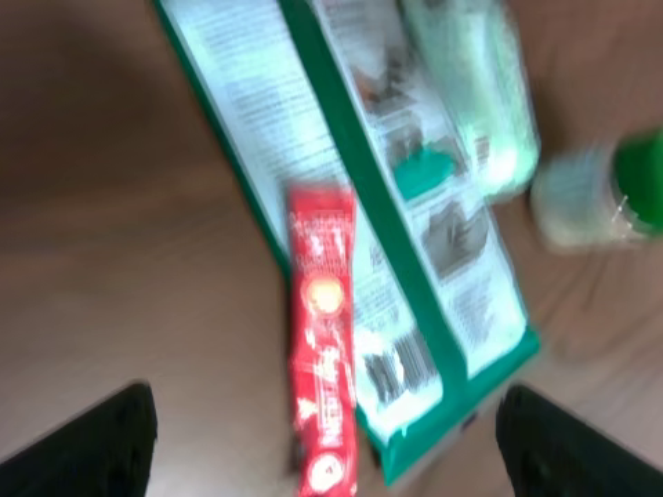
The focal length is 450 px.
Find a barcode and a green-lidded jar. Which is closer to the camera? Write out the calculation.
Barcode: at (395, 380), depth ~ 23.4 cm
Green-lidded jar: at (622, 192), depth ~ 26.7 cm
Depths: 23.4 < 26.7
Closer to the camera: barcode
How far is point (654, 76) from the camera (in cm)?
44.5
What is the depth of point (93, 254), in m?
0.183
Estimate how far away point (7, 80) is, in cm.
17.5
